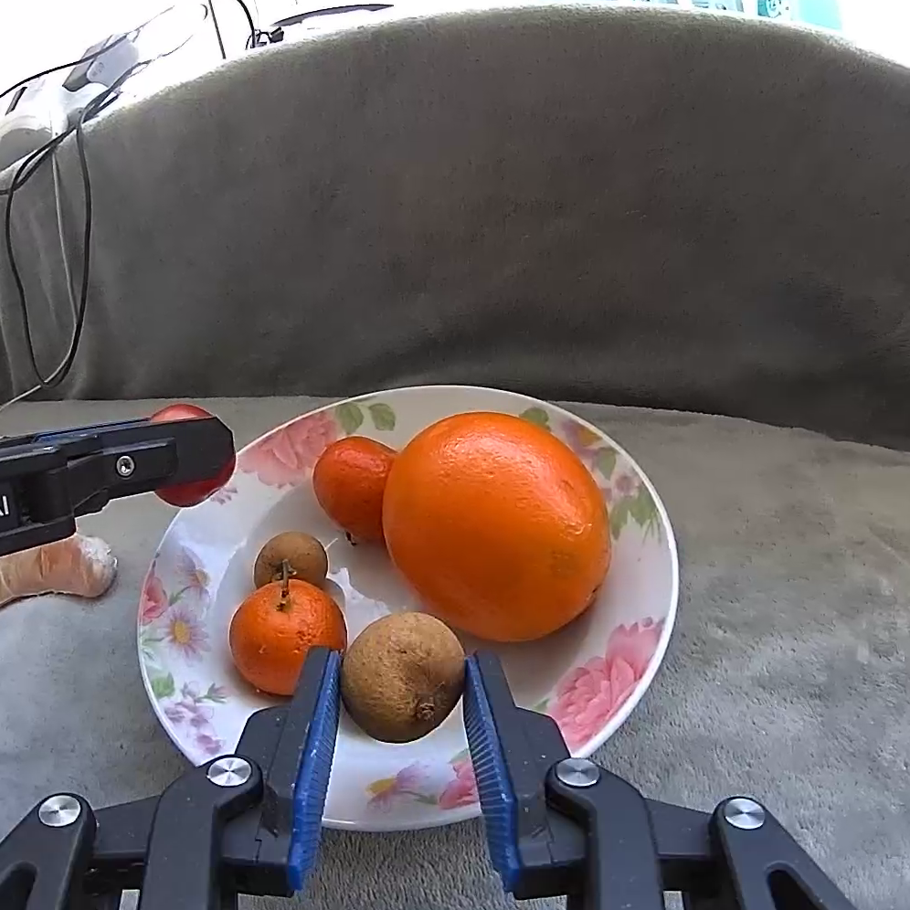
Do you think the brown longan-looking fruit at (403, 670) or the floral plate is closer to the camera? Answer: The brown longan-looking fruit.
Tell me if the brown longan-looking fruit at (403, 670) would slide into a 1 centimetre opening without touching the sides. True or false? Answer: False.
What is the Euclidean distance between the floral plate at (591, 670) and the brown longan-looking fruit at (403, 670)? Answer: Approx. 6.4 centimetres.
